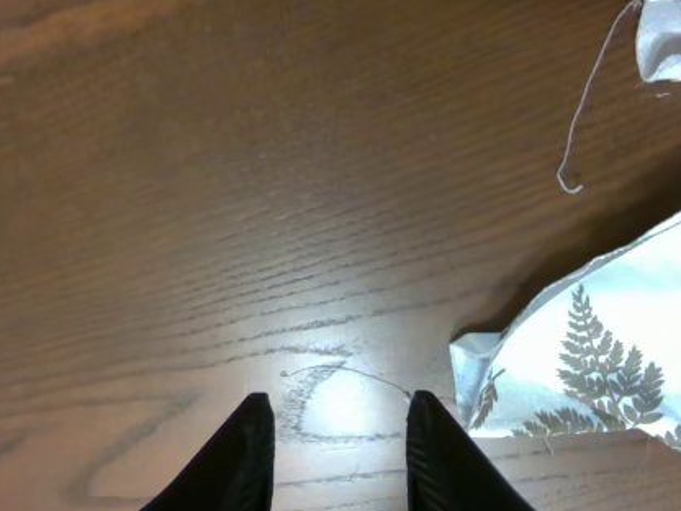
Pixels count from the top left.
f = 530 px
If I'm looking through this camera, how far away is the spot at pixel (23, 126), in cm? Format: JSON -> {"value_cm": 25.6}
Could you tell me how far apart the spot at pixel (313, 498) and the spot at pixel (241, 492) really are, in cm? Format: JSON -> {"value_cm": 25.0}
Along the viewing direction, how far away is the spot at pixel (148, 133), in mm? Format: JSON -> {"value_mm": 250}
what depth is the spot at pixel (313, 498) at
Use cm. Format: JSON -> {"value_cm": 29.7}
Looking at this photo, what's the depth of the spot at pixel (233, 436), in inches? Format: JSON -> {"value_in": 3.0}
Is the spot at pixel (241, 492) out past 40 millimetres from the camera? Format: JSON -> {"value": true}
